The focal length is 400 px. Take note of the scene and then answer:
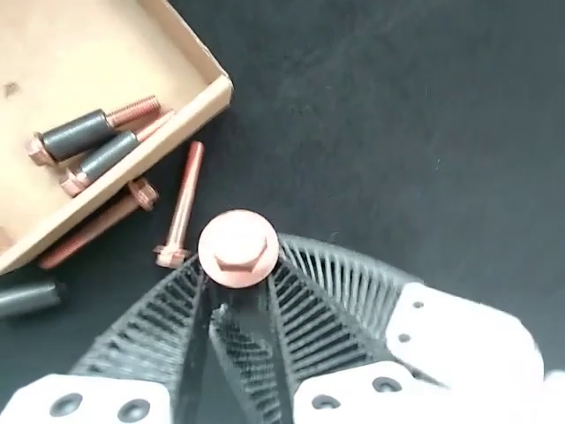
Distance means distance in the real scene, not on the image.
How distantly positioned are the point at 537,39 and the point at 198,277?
0.904 feet

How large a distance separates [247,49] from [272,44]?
15 millimetres

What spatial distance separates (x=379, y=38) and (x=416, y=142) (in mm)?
68

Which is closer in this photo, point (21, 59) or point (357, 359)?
point (357, 359)

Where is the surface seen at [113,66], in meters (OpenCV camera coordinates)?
(-0.087, -0.076, 0.218)

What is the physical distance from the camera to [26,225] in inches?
8.47

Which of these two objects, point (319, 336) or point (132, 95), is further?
point (132, 95)

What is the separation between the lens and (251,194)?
24.0 cm

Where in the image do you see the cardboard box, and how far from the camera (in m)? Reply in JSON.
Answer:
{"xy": [52, 54], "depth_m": 0.213}

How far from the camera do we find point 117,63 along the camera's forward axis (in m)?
0.218

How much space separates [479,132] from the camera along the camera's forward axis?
259mm

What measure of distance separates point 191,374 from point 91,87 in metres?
0.180

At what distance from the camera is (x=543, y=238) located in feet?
0.889

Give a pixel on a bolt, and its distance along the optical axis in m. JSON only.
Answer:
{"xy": [238, 249], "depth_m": 0.111}

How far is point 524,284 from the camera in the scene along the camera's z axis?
270 millimetres

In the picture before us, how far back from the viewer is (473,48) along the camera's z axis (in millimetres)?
255

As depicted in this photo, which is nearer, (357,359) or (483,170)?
(357,359)

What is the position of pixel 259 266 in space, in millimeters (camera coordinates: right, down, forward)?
(-4, 17, 114)

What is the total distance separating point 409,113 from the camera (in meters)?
0.252
